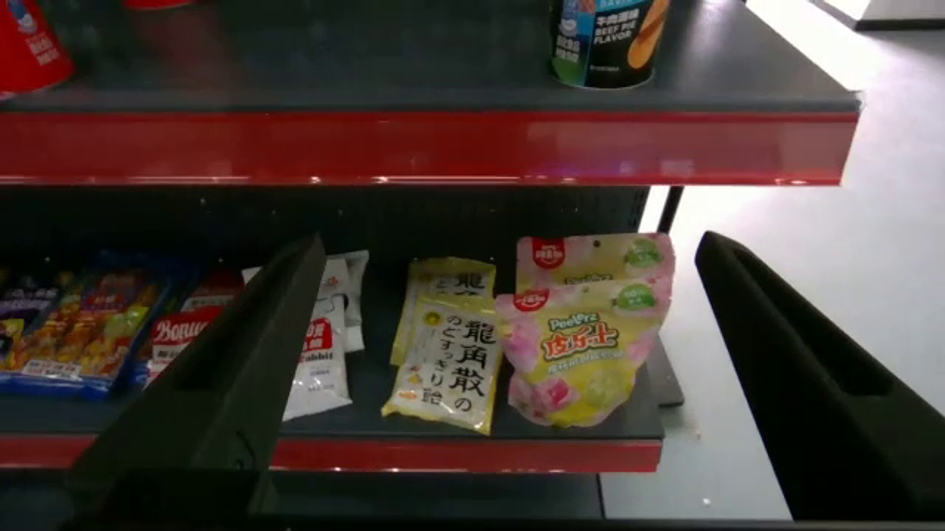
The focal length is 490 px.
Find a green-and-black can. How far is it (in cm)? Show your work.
Location: (610, 37)
Edges: (551, 44), (657, 44)
Span in the image = 657 - 551 = 106 px
Real span ≈ 5.7 cm
Depth = focal length * real span / span in the image = 490 * 5.7 / 106 = 26.3 cm
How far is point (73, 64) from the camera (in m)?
0.32
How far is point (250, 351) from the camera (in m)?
0.09
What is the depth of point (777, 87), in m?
0.27
